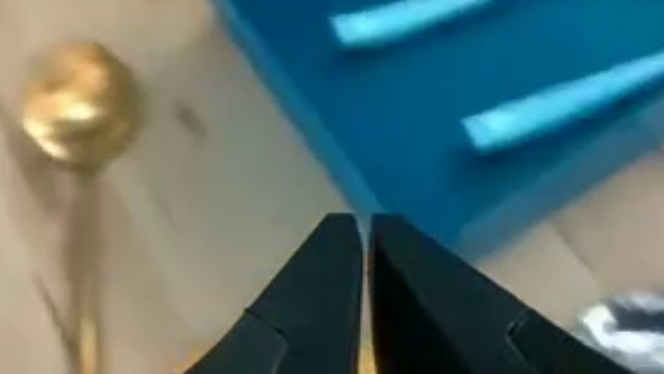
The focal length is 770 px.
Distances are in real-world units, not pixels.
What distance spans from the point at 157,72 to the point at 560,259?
18.6 cm

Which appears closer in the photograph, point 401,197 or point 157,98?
point 401,197

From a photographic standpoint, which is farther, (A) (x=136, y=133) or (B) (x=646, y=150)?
(A) (x=136, y=133)

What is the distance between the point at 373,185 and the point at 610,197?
8.9 centimetres

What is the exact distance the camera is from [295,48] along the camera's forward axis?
1.112 feet

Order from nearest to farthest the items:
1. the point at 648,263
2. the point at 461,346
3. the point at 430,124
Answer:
the point at 461,346 → the point at 648,263 → the point at 430,124

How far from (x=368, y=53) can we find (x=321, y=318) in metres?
0.268

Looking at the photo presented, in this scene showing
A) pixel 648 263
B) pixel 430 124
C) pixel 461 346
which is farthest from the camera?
pixel 430 124

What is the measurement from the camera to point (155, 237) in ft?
0.997

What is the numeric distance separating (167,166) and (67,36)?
9.2 cm

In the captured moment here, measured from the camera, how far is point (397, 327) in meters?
0.091

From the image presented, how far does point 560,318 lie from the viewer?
10.84 inches

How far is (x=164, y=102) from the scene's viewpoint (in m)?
0.332

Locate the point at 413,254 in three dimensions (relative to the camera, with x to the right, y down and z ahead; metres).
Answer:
(0.010, 0.008, 0.092)

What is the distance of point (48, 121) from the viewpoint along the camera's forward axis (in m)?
0.308

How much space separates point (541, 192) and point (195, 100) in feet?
0.494

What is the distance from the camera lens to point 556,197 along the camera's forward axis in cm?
28.1

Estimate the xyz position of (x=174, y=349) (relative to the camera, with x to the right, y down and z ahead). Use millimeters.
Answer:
(-57, 58, 283)

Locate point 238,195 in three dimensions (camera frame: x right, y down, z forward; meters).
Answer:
(-0.037, 0.003, 0.309)

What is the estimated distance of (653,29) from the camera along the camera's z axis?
323mm

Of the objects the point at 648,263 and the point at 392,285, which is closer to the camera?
the point at 392,285

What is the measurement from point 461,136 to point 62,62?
16.4cm

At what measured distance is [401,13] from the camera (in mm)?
328
